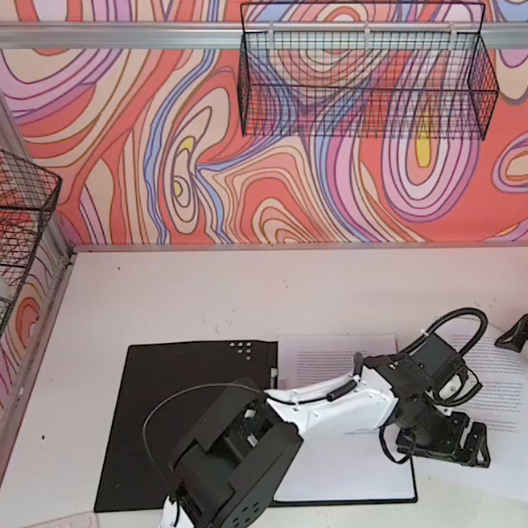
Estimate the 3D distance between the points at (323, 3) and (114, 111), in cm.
40.5
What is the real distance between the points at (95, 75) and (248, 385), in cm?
69.0
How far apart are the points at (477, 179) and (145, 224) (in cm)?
68.3
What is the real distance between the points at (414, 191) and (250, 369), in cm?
48.4
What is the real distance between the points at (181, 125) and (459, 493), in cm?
78.9
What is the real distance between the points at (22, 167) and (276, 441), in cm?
59.9
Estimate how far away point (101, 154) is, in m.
1.103
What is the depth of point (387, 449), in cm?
78.3
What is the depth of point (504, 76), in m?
1.007
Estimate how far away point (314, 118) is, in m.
1.065
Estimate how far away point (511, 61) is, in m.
0.992
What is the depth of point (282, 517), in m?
0.879
